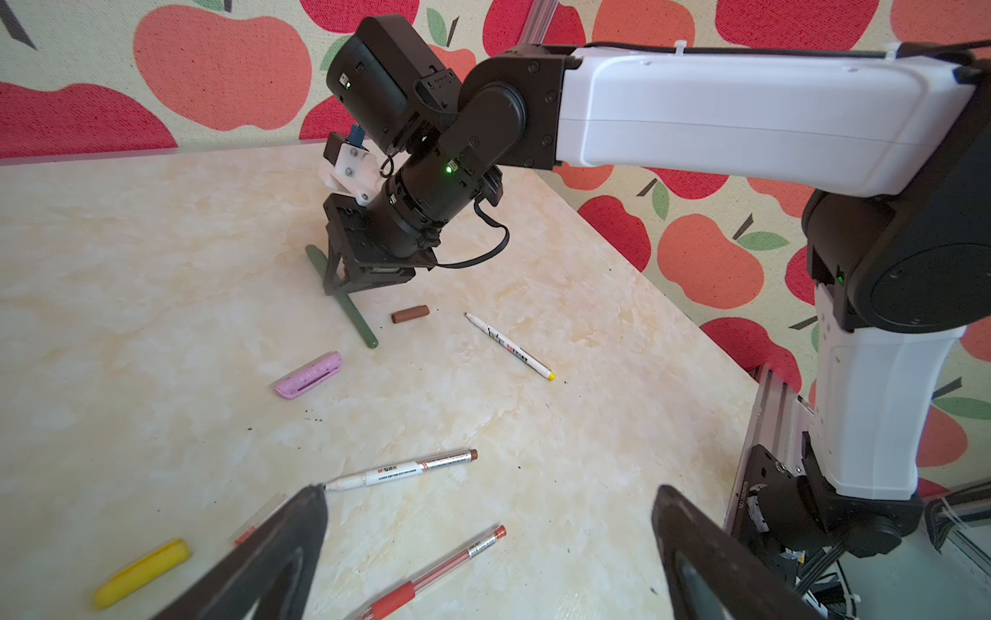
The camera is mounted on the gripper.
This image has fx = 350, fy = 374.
- Determine how far the end effector tips are from the yellow cap near (142, 574).
- 9.9 in.
- Which is closer to the end-of-arm tool, the white-and-brown pen near (401, 470) or the dark green pen near (356, 316)?
- The white-and-brown pen.
- Say how far the tool tip is from the red pen near (445, 563).
- 8.8 in.
